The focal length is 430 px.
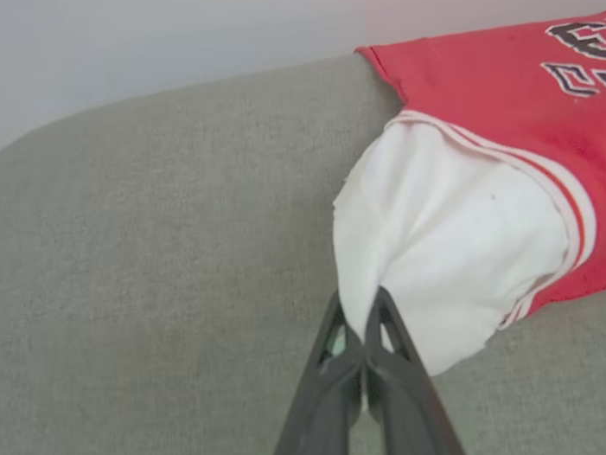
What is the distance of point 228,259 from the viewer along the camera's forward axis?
0.814 feet

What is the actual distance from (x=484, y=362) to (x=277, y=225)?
0.133 metres

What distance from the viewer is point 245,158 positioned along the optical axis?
0.918 feet

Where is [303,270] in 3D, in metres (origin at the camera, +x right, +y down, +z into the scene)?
(0.001, 0.023, 0.234)

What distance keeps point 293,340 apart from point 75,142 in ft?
0.737

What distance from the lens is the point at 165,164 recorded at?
0.960 ft

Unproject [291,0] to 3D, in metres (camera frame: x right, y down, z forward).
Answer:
(-0.010, -0.195, 0.367)

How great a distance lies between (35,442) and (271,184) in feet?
0.596

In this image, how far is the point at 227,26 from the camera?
0.393 meters

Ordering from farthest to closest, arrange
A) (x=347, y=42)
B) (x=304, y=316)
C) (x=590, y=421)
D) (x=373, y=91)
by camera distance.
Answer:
(x=347, y=42) → (x=373, y=91) → (x=304, y=316) → (x=590, y=421)

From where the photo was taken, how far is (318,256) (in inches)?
9.27

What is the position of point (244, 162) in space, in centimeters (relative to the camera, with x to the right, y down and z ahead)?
(-3.7, -4.2, 27.8)

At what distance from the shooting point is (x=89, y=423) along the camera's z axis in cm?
22.5

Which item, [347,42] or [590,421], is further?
[347,42]

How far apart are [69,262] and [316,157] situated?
0.531 feet

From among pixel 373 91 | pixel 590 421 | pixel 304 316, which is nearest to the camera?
pixel 590 421

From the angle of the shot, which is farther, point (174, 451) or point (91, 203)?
point (91, 203)

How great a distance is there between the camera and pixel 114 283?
259 mm

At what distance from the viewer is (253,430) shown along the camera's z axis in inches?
8.04

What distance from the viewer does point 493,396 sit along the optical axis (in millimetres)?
181

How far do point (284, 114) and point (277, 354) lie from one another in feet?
0.526

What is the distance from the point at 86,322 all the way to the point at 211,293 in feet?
0.237
